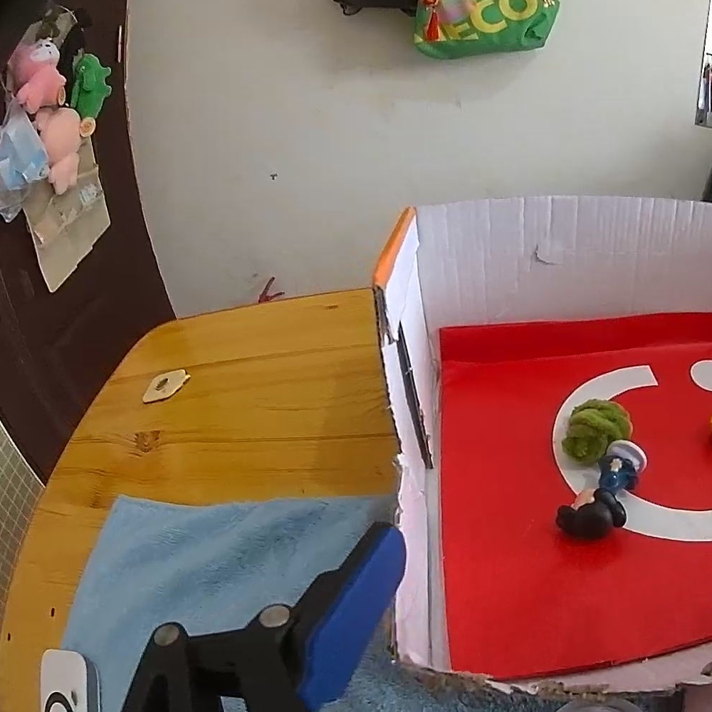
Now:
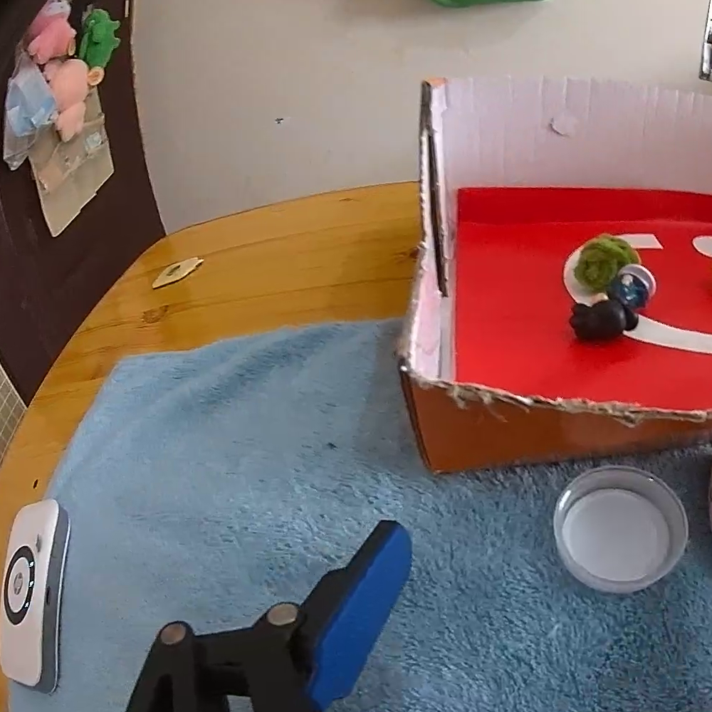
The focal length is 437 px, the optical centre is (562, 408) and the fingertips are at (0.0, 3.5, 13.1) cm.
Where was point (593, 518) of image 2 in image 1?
out of view
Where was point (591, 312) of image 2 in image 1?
[576, 516]
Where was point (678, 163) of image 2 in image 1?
[676, 281]
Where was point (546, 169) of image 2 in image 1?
[532, 300]
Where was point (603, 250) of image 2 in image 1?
[592, 426]
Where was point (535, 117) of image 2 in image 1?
[518, 246]
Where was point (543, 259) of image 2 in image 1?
[531, 410]
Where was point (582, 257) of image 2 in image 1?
[570, 427]
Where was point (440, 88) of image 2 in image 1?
[411, 222]
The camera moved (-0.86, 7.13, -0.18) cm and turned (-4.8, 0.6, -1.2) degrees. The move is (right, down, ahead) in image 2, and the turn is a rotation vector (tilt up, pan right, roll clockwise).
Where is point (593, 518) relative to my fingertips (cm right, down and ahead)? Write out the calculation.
Match in image 1: out of view, so can't triangulate
Depth by eye ~ 13.6 cm
Right of the camera = (x - centre x) * depth / focal length = (593 - 562) * 13.6 / 437 = 1.0 cm
Down from the camera = (y - centre y) * depth / focal length = (518 - 408) * 13.6 / 437 = 3.4 cm
From the fingertips = (right, down, depth) - fingertips = (1.0, 3.4, 13.6) - (0.0, 3.5, 13.1) = (1.0, -0.1, 0.5) cm
Between the fingers? maybe
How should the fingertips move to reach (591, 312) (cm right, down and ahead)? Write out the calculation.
Match in image 1: (576, 516)
Lens distortion: small
Without the rotation = (576, 516) rotated by (4.8, -0.6, 1.2) degrees = (569, 478)
Disparity in y = 478 - 312 = 166 px
Pixels from centre = 478 - 408 = 70 px
Depth = (focal length * move down - pixels from centre * move ahead) / disparity = (437 * 7.13 - 70 * (-0.18)) / 166 = (3115.81 - (-12.6)) / 166 = 3128.41 / 166 = 18.8 cm
Right of the camera = (x - centre x) * depth / focal length = (591 - 562) * 18.8 / 437 = 1.2 cm
Down from the camera = (y - centre y) * depth / focal length = (312 - 408) * 18.8 / 437 = -4.1 cm
From the fingertips = (right, down, depth) - fingertips = (1.2, -4.1, 18.8) - (0.0, 3.5, 13.1) = (1.2, -7.6, 5.7) cm
Between the fingers? no
